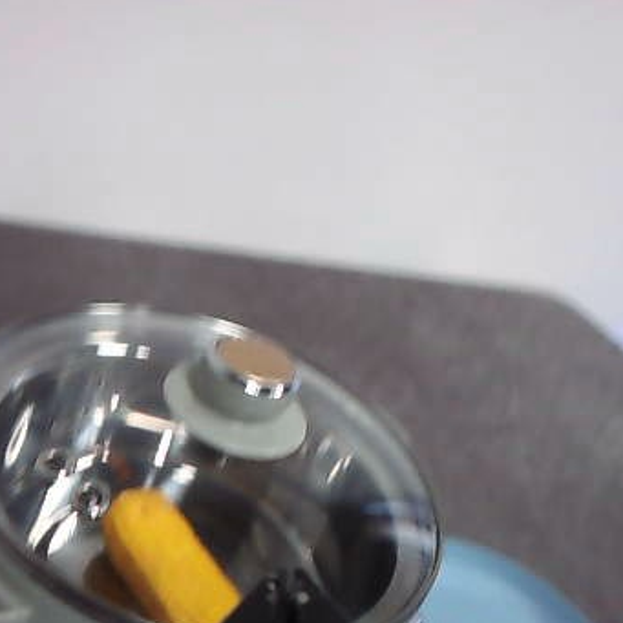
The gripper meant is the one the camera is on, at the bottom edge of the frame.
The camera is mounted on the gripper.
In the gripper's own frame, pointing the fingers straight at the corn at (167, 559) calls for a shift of 58 mm to the left and 128 mm down.
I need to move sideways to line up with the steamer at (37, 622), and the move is 92 mm to the left.
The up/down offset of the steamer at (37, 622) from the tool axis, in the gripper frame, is 103 mm down.
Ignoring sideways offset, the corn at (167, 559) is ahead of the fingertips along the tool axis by 240 mm.
